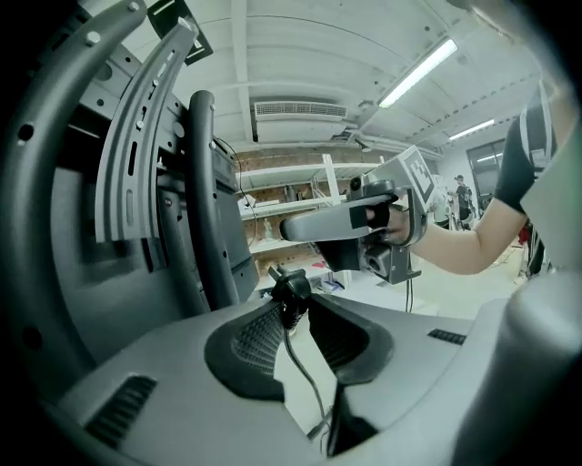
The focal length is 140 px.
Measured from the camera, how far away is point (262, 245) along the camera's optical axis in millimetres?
1469

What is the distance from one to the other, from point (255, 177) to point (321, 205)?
1.172 metres

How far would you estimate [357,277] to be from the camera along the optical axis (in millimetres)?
2050

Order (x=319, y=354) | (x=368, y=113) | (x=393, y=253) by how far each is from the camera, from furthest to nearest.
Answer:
(x=368, y=113) → (x=319, y=354) → (x=393, y=253)

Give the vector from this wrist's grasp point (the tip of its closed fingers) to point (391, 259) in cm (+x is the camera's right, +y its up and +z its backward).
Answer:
(10.8, 1.6, -3.1)

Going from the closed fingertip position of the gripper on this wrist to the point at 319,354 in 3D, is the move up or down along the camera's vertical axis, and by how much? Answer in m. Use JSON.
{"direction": "down", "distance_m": 1.111}

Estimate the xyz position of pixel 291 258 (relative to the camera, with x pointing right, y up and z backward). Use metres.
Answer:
(-0.033, -0.484, -2.214)

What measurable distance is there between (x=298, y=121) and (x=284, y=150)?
628mm

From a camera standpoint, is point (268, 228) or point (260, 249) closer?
point (260, 249)

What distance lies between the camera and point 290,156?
87.04 inches

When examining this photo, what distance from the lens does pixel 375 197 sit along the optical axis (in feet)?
0.401

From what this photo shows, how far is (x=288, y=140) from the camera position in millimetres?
2036

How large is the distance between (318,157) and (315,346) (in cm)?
274.5

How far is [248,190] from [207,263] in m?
2.062

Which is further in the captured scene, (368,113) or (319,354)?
(368,113)

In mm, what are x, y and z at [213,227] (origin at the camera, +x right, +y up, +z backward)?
(-120, 2, -188)

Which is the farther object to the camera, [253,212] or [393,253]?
[253,212]

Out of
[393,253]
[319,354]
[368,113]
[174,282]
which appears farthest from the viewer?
[368,113]

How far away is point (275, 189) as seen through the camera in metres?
2.149

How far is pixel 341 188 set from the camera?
2.356 m

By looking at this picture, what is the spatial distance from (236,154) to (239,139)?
0.826ft

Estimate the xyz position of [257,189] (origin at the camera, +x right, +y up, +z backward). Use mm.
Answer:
(-563, 613, -2085)

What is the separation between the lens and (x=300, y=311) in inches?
3.99

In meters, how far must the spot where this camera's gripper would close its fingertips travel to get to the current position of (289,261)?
2.153

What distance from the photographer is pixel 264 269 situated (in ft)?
5.716

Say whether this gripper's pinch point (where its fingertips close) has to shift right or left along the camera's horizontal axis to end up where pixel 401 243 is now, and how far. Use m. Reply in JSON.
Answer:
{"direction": "right", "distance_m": 0.110}

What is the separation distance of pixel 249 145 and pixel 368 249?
2401 millimetres
